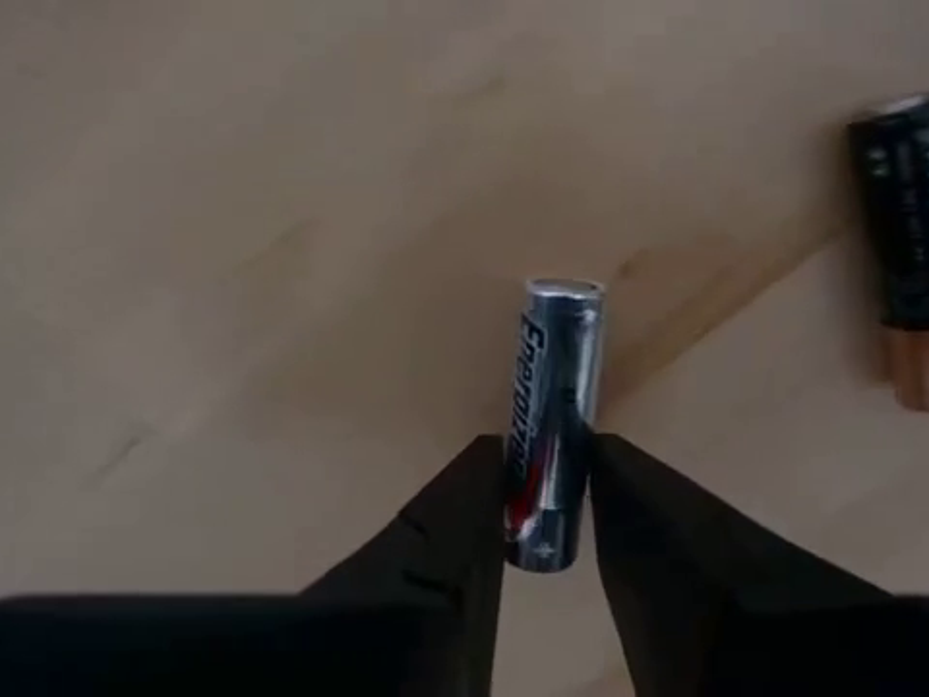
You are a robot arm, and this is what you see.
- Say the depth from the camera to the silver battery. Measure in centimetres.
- It's 9.4 cm away.
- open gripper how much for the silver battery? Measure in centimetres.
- Looks like 1.2 cm.
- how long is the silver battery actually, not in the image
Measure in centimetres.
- Somewhere around 4.5 cm.
